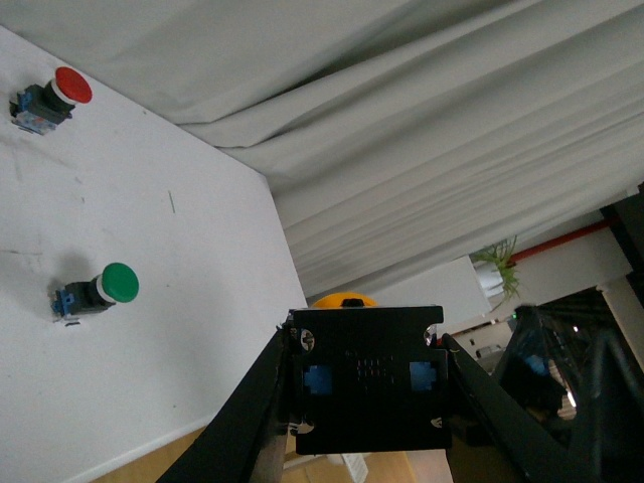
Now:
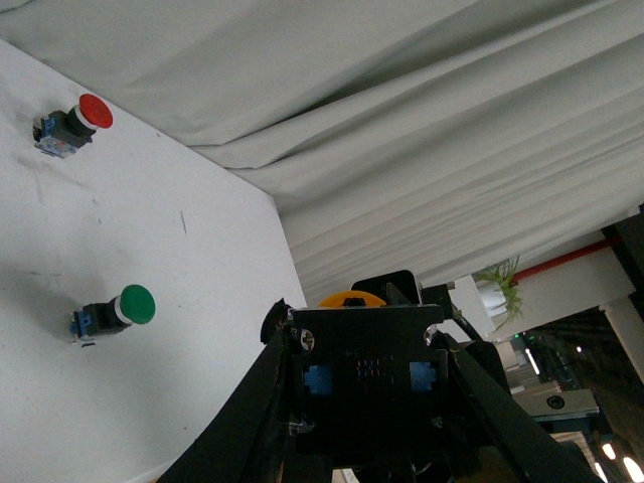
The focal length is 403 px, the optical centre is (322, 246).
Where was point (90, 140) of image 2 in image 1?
[69, 116]
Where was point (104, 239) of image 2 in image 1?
[87, 218]
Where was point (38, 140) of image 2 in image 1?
[15, 116]
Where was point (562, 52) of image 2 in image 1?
[561, 24]
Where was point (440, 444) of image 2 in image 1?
on the gripper
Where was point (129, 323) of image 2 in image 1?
[112, 302]
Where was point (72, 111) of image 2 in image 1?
[49, 85]
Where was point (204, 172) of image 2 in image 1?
[194, 151]
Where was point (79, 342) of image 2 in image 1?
[63, 321]
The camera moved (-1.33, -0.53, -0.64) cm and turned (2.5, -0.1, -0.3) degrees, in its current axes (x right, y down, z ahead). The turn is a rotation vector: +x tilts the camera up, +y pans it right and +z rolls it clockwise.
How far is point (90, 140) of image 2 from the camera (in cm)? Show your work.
In image 1: (69, 116)
Lens distortion: small
Without the rotation = (69, 116) rotated by (-2.5, 0.1, 0.3) degrees = (74, 134)
Parallax in x = 74 − 90 = -16 px
Pixels from centre = 74 − 322 = -248 px
Depth = (focal length × move right − pixels from centre × move ahead) ÷ parallax = (403 × (-1.33) − (-248) × (-0.64)) ÷ (-16) = (-535.99 − 158.72) ÷ (-16) = -694.71 ÷ (-16) = 43.4 cm
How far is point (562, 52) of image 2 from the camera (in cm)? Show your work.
In image 1: (561, 24)
Lens distortion: small
Without the rotation = (561, 24) rotated by (-2.5, 0.1, 0.3) degrees = (558, 47)
Parallax in y = 47 − 52 = -5 px, too small to triangulate
Depth ≈ 65.7 cm
